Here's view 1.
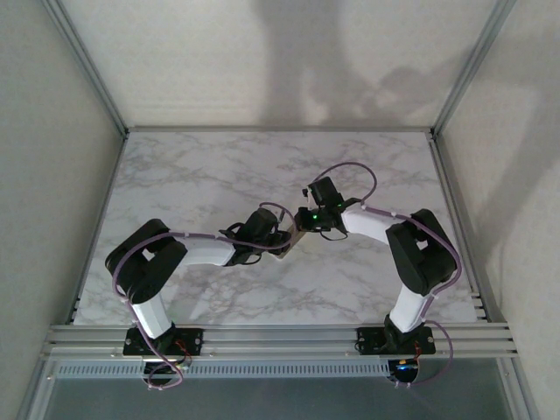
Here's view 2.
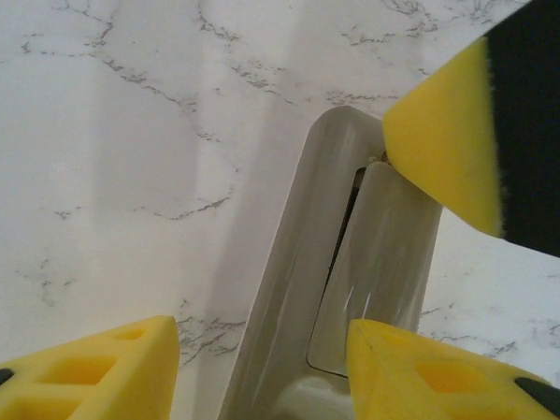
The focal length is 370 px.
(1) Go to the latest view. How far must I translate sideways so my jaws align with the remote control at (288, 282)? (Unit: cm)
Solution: 0.6 right
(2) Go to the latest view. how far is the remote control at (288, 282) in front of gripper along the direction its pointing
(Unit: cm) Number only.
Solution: 0.7
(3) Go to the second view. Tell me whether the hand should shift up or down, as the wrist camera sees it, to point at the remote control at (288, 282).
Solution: up
